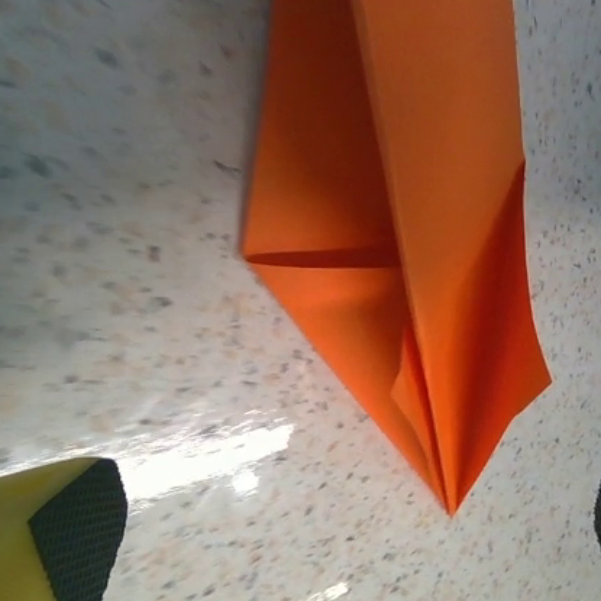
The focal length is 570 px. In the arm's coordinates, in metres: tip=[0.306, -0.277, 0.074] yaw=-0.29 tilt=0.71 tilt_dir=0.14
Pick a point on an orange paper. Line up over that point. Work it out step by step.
Orange paper: at (343, 204)
Spot straight below the gripper: (208, 379)
Offset right in the picture ≈ 0.040 m
Offset up in the picture ≈ 0.042 m
Picture right, in the arm's axes = (cos(yaw), sin(yaw)) = (cos(-0.29), sin(-0.29)) = (0.958, -0.286)
Picture up, in the arm's axes = (-sin(yaw), cos(yaw)) = (0.286, 0.958)
Move = offset right · picture right + offset up · picture up = 0.040 · (0.958, -0.286) + 0.042 · (0.286, 0.958) = (0.050, 0.029) m
Target = tip + move = (0.306, -0.277) + (0.050, 0.029) = (0.356, -0.248) m
Distance to move = √(0.050² + 0.029²) = 0.058 m
Lined up already (within 0.02 m)? 0.058 ≥ 0.02, so no
